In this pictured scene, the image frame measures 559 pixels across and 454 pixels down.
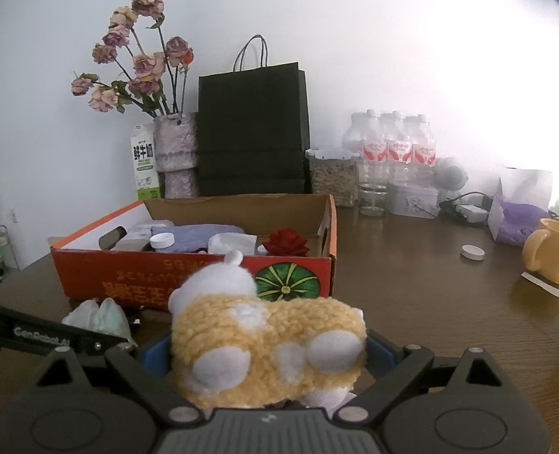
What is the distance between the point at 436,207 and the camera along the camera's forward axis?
55.2 centimetres

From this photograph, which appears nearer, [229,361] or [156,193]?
[229,361]

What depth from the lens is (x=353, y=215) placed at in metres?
0.577

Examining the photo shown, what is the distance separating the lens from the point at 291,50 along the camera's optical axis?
0.643 metres

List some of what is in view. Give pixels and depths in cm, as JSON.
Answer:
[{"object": "orange box", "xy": [147, 276], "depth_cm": 25.3}, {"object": "worktop", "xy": [442, 330], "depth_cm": 22.9}]

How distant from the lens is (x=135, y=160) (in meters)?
0.728

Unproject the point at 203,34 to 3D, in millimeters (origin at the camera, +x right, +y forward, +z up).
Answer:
(-206, 667, 557)

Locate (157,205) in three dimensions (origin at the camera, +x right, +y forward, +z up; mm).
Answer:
(-215, 481, 41)

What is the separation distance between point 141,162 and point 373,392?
2.676 ft

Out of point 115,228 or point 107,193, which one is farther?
point 107,193

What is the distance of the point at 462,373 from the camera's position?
0.205 feet

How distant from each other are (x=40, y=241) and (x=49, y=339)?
4.978 ft

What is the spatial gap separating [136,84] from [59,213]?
83.9cm

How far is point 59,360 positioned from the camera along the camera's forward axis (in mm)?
62

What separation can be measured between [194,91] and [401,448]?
2.802 ft

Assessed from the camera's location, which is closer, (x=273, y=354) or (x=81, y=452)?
(x=81, y=452)

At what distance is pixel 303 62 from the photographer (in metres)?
0.649

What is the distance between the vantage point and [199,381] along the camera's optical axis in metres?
0.092
